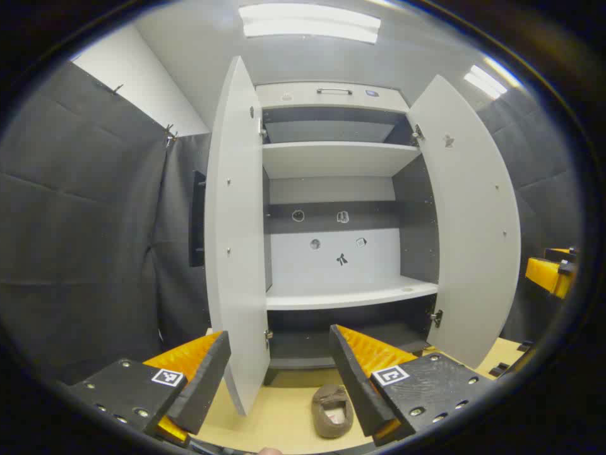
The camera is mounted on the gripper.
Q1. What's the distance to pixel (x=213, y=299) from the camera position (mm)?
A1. 192 mm.

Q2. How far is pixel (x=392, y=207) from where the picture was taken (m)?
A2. 0.732 m.

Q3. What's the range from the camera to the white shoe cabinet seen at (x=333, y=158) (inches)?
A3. 24.1 in.

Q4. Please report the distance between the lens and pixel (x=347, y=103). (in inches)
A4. 21.4 in.

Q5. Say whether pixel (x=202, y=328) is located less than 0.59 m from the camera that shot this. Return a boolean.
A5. False

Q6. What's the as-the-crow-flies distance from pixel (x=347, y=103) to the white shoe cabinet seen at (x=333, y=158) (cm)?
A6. 22.9 cm.

